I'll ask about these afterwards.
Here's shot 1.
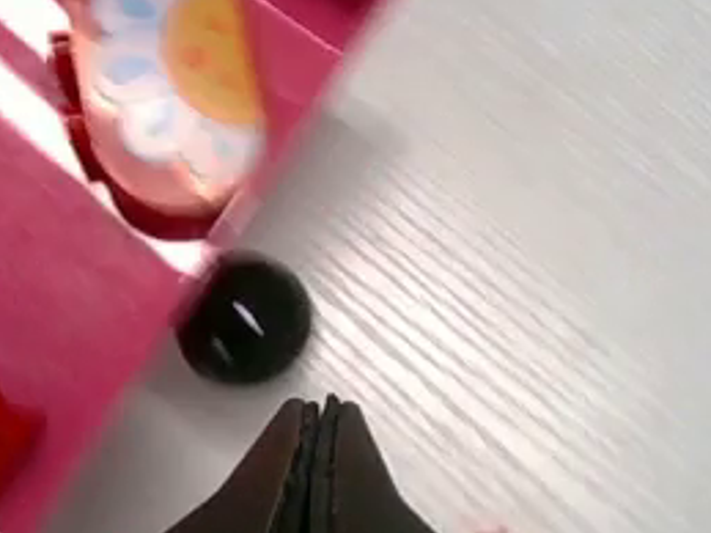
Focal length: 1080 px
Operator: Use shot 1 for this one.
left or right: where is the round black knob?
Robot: Left
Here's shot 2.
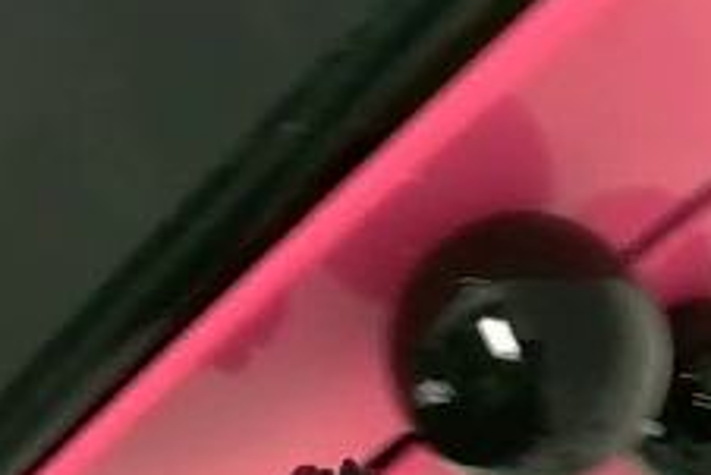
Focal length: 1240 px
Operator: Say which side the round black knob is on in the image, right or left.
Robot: Right
